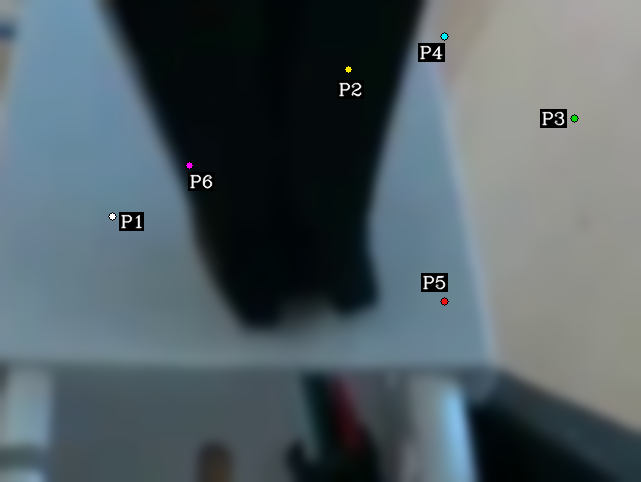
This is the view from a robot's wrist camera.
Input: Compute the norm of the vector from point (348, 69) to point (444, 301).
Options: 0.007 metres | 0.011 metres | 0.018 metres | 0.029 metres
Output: 0.029 metres
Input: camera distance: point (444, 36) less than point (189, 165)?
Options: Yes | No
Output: No
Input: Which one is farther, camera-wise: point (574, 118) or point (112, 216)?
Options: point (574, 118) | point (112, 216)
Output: point (574, 118)
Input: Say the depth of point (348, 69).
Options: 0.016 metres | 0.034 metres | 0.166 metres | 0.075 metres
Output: 0.075 metres
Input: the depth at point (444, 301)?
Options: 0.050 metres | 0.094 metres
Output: 0.094 metres
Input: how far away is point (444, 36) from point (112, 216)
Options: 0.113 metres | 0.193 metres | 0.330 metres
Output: 0.113 metres
